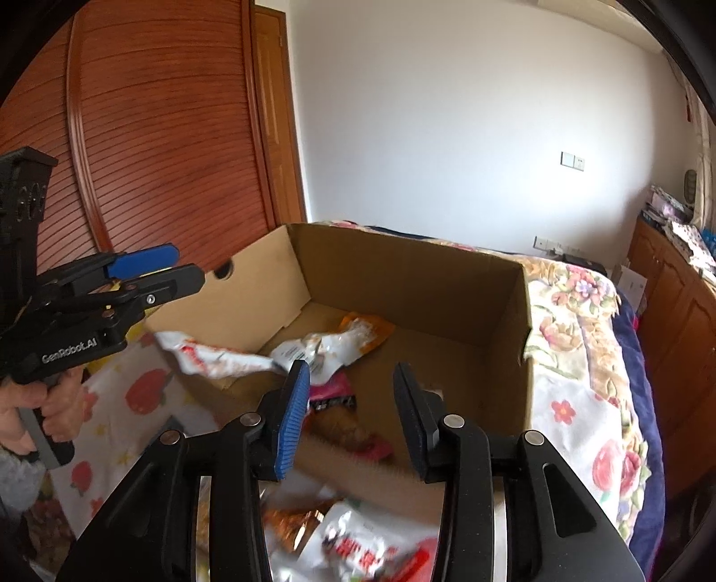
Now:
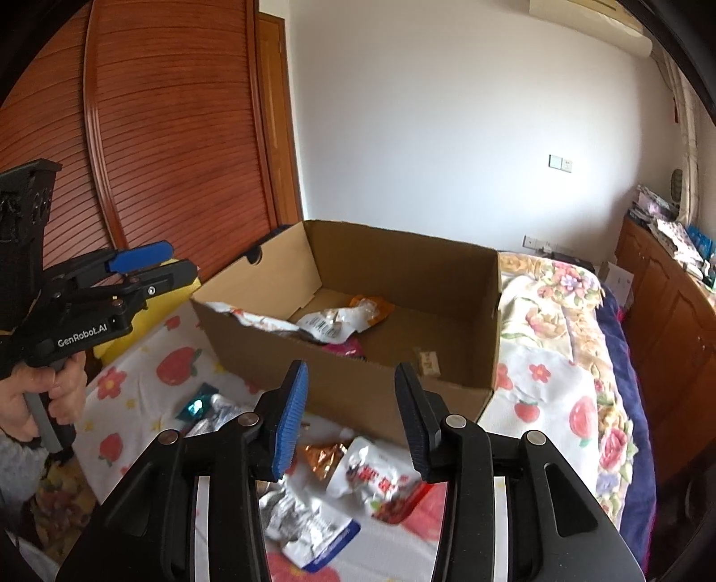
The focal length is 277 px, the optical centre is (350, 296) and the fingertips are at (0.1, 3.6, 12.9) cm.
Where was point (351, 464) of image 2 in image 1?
[329, 534]
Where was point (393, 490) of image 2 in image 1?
[377, 565]
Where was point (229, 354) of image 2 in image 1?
[193, 387]
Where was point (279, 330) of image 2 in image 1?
[242, 369]
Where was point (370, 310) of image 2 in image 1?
[364, 334]
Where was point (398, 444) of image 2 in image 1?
[387, 510]
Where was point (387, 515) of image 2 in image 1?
out of view
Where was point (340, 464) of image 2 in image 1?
[315, 534]
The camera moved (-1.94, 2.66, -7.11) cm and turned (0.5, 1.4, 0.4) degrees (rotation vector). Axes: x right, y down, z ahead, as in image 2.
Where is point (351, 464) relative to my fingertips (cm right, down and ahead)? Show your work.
Match in image 1: (329, 534)
Lens distortion: too large to triangulate
Estimated depth ≈ 22.0 cm
Right of the camera ≈ 0.1 cm
Down from the camera ≈ 15.4 cm
Offset = (right, down, depth) - fingertips = (0.1, 15.4, 22.0) - (0.1, 3.6, 12.9) = (0.0, 11.8, 9.1) cm
Is that point where the fingertips would close? no
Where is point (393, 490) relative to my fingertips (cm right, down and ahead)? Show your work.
Match in image 1: (377, 565)
Lens distortion: too large to triangulate
Estimated depth ≈ 20.0 cm
Right of the camera ≈ 3.8 cm
Down from the camera ≈ 17.2 cm
Offset = (right, down, depth) - fingertips = (3.8, 17.2, 20.0) - (0.1, 3.6, 12.9) = (3.7, 13.6, 7.1) cm
Is that point where the fingertips would close? no
